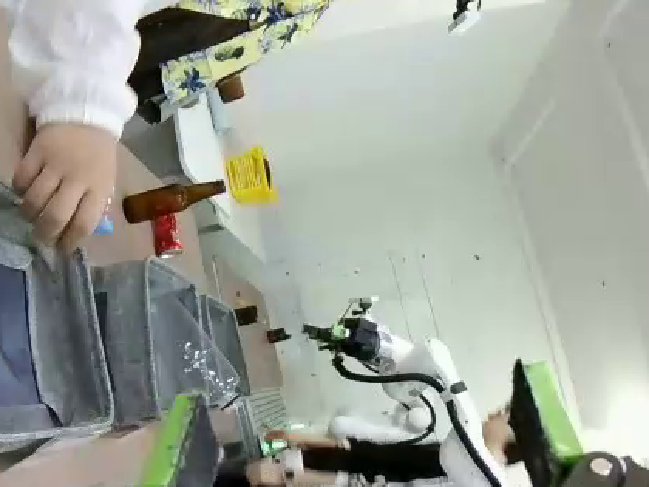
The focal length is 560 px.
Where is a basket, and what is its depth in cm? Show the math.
Position in the image: (251, 181)
Opposite edges: (243, 153), (256, 203)
Size in the image = sqrt((256 - 243)^2 + (203 - 153)^2) = 52 px
True size: about 26.5 cm
Depth = focal length * true size / size in the image = 560 * 26.5 / 52 = 285.4 cm
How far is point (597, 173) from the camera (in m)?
2.605
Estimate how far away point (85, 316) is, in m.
0.595
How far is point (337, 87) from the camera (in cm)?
288.4
